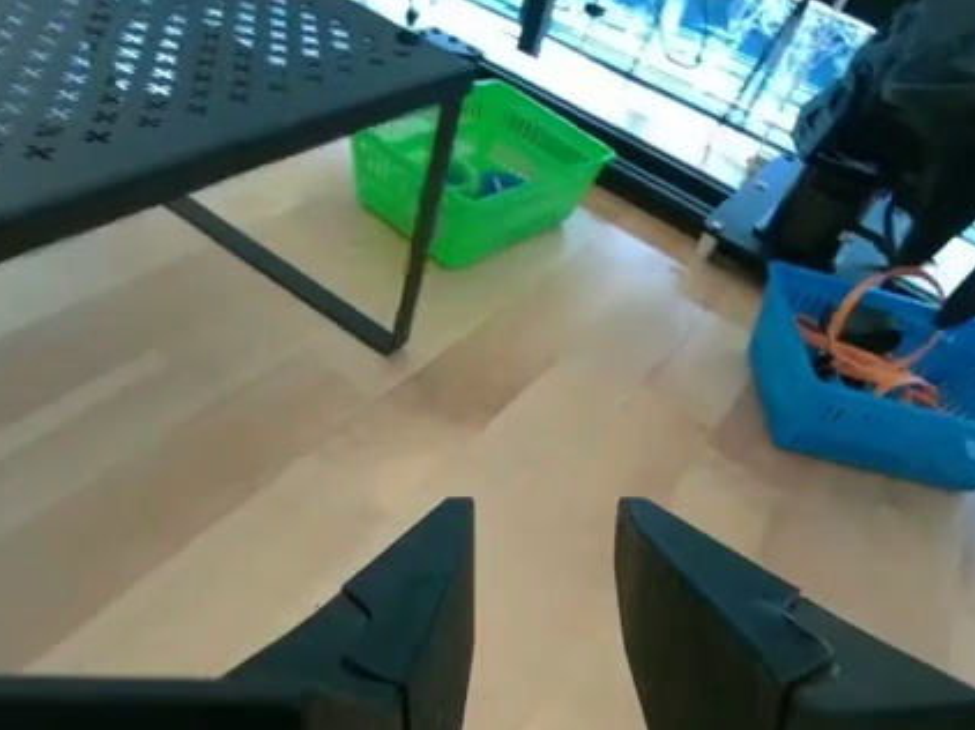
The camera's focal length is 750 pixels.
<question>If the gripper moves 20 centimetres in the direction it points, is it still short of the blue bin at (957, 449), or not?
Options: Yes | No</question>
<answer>Yes</answer>
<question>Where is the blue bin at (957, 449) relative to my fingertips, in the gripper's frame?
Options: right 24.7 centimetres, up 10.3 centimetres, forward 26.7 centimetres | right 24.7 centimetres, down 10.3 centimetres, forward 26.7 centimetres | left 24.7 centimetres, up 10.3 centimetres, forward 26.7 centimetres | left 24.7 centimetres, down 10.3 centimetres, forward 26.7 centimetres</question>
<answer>right 24.7 centimetres, down 10.3 centimetres, forward 26.7 centimetres</answer>
